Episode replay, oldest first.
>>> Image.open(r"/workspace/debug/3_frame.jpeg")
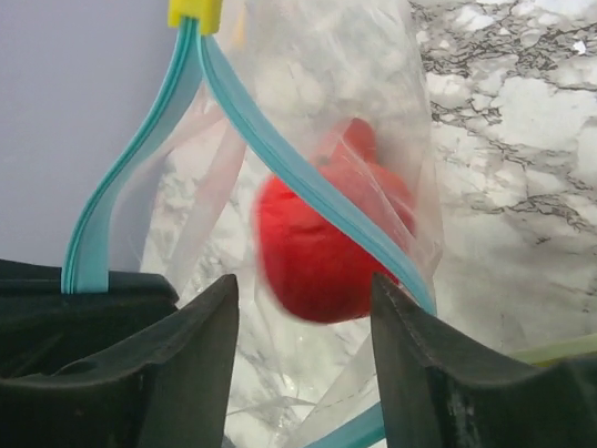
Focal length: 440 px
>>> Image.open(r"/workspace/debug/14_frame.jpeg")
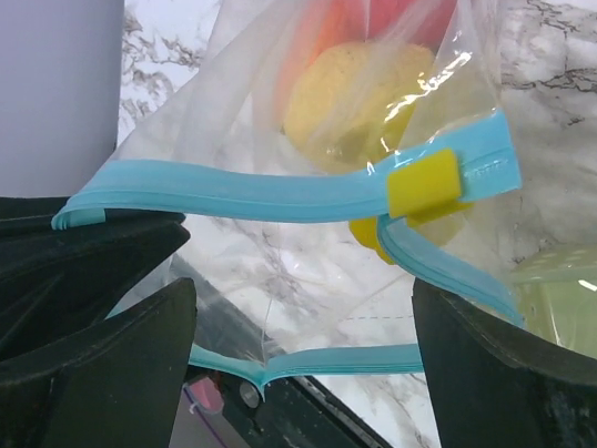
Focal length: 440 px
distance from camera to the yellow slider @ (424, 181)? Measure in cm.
I'd say 11.1 cm.

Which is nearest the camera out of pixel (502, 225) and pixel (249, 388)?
Pixel (502, 225).

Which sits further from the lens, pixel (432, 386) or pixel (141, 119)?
Pixel (141, 119) is further away.

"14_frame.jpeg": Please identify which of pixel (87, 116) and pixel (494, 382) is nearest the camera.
Pixel (494, 382), it seems.

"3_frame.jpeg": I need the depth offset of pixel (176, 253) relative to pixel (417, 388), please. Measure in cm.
Pixel (176, 253) sits 47.0 cm further back.

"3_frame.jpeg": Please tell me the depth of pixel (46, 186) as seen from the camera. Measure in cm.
Estimated at 55.8 cm.

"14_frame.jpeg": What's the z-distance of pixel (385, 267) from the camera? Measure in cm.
Depth: 32.8 cm.

